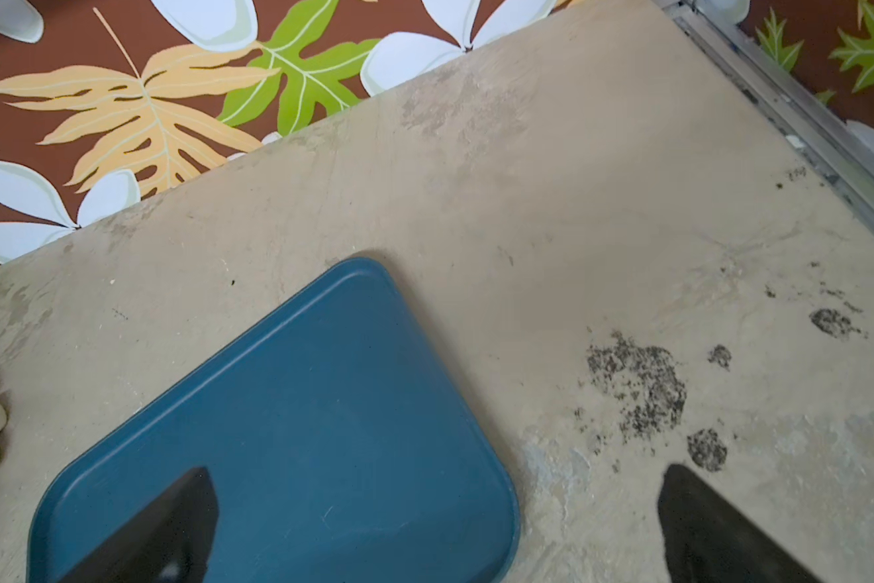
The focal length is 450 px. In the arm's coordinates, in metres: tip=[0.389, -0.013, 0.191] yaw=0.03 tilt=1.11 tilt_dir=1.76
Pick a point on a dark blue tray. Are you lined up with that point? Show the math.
Dark blue tray: at (367, 530)
Going straight down, the gripper lands at: (541, 546)
Error right in the image ≈ -0.097 m
Error up in the image ≈ 0.008 m
Image right, in the arm's axes = (cos(yaw), sin(yaw)) = (cos(0.03), sin(0.03)) = (1.000, 0.030)
Image up, in the arm's axes = (-sin(yaw), cos(yaw)) = (-0.030, 1.000)
Move = error right · image right + error up · image up = -0.097 · (1.000, 0.030) + 0.008 · (-0.030, 1.000) = (-0.097, 0.005) m
New position = tip + move = (0.389, -0.013) + (-0.097, 0.005) = (0.292, -0.008) m
Distance to move = √((-0.097)² + 0.005²) = 0.097 m
Lined up (within 0.02 m)? 0.097 ≥ 0.02, so no
